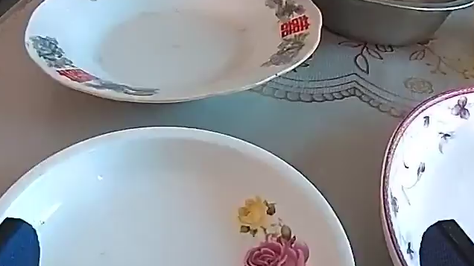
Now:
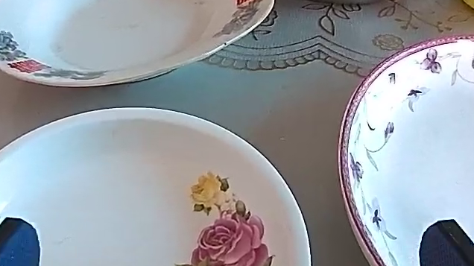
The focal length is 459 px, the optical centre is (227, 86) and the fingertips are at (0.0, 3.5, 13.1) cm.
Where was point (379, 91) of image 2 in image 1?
[415, 132]
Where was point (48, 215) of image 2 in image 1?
[94, 225]
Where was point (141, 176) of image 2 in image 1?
[192, 195]
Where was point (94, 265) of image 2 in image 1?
out of view
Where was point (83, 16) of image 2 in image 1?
[125, 30]
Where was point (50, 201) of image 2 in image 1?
[98, 211]
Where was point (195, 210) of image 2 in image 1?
[241, 231]
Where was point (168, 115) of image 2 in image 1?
[220, 138]
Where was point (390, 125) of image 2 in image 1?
[422, 165]
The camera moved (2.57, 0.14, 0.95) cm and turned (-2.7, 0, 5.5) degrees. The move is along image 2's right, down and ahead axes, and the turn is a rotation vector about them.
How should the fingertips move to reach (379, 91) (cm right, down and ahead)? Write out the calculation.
Same point in image 1: (415, 132)
Lens distortion: too large to triangulate
Depth by eye ≈ 22.2 cm
Right of the camera ≈ 7.6 cm
Down from the camera ≈ 0.3 cm
Offset = (right, down, depth) − fingertips = (7.6, 0.3, 22.2) − (0.0, 3.5, 13.1) = (7.6, -3.2, 9.1) cm
Between the fingers? no
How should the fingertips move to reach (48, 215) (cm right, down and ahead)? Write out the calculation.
Same point in image 1: (94, 225)
Lens distortion: too large to triangulate
Depth by eye ≈ 18.7 cm
Right of the camera ≈ -8.0 cm
Down from the camera ≈ 5.7 cm
Offset = (right, down, depth) − fingertips = (-8.0, 5.7, 18.7) − (0.0, 3.5, 13.1) = (-8.0, 2.2, 5.6) cm
Between the fingers? no
